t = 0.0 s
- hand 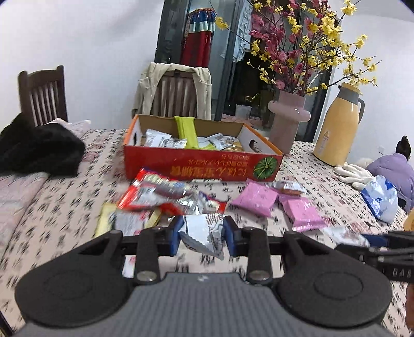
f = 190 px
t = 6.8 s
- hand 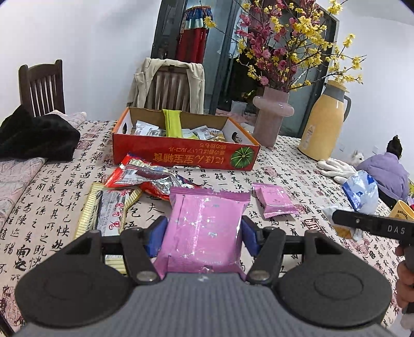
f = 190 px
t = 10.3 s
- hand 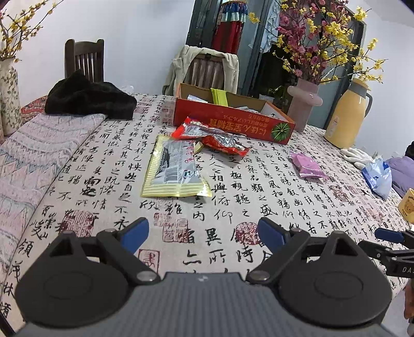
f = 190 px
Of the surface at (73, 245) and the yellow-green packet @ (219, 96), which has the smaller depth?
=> the surface at (73, 245)
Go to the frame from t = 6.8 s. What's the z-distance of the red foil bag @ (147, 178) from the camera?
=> 12 inches
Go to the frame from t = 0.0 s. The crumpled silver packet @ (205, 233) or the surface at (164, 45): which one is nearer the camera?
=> the crumpled silver packet @ (205, 233)
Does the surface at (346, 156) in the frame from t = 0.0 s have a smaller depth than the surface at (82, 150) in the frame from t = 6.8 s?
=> nope
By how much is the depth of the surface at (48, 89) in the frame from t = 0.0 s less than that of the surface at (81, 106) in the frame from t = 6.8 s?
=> 30 inches
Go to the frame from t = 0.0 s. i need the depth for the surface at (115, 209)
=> 10 inches
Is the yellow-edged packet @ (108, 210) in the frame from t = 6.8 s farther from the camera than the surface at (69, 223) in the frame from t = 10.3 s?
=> yep
